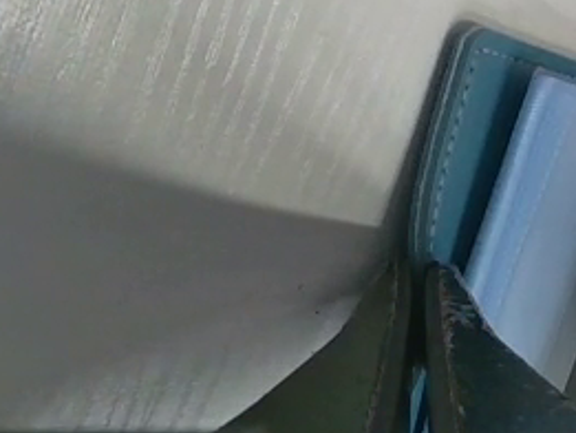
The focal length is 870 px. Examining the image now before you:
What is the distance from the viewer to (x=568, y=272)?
18.4 centimetres

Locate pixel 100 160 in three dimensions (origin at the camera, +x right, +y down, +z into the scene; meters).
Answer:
(-0.023, -0.007, 0.108)

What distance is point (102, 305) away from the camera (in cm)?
11.7

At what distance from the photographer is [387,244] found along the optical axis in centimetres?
15.2

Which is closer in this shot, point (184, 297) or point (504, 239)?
point (184, 297)

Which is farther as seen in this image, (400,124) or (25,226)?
(400,124)

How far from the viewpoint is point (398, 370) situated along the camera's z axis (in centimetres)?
9.9

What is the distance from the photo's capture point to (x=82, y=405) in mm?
122

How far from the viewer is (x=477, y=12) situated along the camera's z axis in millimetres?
144

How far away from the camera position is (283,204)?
0.132 metres

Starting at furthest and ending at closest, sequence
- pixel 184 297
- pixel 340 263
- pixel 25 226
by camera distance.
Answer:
1. pixel 340 263
2. pixel 184 297
3. pixel 25 226

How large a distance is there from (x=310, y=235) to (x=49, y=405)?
4.5cm

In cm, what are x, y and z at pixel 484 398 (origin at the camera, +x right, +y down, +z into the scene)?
(1.9, 1.8, 8.6)

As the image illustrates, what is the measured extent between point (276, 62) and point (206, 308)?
37mm

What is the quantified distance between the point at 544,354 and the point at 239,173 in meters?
0.100

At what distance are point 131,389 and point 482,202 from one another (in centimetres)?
7.0

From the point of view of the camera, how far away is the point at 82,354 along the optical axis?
0.119 m

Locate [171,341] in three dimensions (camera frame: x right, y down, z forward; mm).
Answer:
(-17, 18, 128)

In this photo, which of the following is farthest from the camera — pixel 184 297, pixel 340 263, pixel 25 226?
pixel 340 263

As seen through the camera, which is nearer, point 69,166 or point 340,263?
point 69,166

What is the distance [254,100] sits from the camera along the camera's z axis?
4.73 inches

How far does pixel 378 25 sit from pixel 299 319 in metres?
0.049
